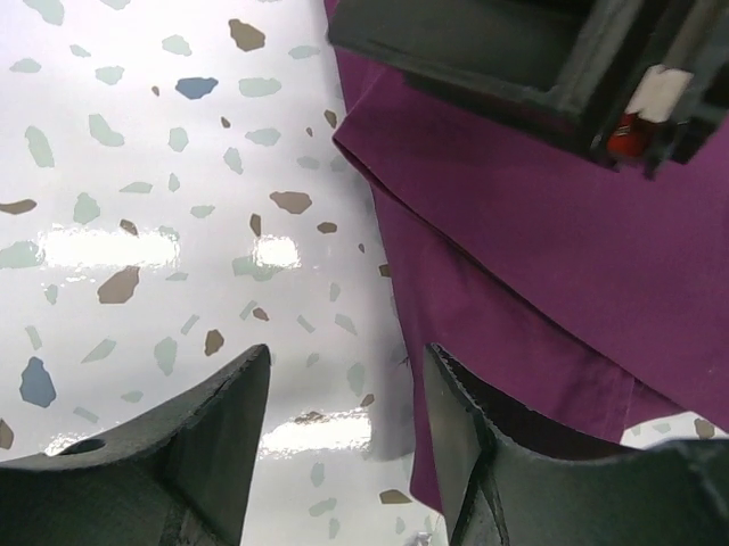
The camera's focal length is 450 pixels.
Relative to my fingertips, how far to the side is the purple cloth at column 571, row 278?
Right 10.6 cm.
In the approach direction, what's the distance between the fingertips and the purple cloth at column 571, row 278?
6.1 cm.
